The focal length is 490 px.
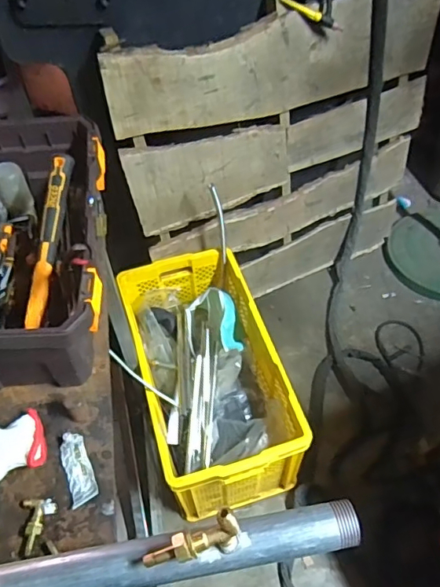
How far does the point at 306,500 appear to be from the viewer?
131.8 cm

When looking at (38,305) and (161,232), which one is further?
(161,232)

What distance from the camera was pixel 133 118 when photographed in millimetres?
1212

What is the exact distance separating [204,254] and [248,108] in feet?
1.32

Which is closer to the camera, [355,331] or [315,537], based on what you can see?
[315,537]

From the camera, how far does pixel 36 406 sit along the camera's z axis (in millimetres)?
657

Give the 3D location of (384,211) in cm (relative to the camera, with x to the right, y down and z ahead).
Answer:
(60.1, -29.3, 182.1)

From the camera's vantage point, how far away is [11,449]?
0.58 meters

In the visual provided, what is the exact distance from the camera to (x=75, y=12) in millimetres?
1095

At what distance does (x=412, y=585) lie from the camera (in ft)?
3.88

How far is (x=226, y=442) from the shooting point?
4.070 ft

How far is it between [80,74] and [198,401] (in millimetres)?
848

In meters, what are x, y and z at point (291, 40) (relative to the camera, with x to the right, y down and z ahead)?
(0.171, -0.599, 1.234)

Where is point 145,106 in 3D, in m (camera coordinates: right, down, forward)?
(-0.174, -0.435, 1.206)

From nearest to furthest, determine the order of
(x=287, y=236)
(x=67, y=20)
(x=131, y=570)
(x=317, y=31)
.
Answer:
1. (x=131, y=570)
2. (x=67, y=20)
3. (x=317, y=31)
4. (x=287, y=236)

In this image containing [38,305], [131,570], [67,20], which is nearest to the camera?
[131,570]

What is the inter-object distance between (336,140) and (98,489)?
3.996 ft

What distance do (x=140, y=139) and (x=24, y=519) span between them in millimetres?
936

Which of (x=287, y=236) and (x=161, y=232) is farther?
(x=287, y=236)

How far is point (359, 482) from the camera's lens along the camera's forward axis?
4.292 feet

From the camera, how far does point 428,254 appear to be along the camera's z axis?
6.166 ft

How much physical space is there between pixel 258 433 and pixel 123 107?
842 millimetres

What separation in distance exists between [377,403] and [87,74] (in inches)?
46.87
